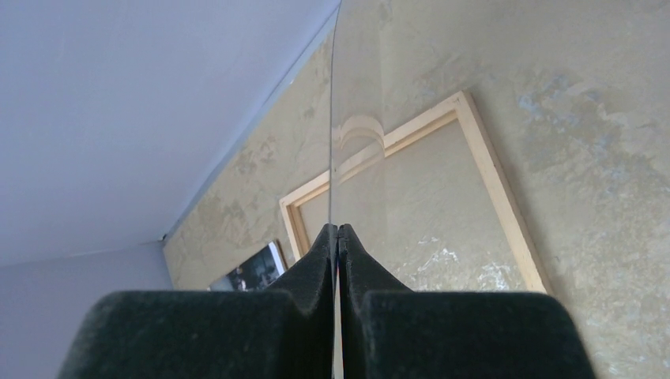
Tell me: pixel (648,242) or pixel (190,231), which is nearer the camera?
pixel (648,242)
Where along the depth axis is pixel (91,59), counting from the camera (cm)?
41.6
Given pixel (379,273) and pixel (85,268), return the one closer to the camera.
pixel (379,273)
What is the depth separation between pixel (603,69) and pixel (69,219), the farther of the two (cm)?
42.6
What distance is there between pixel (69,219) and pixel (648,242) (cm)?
93.1
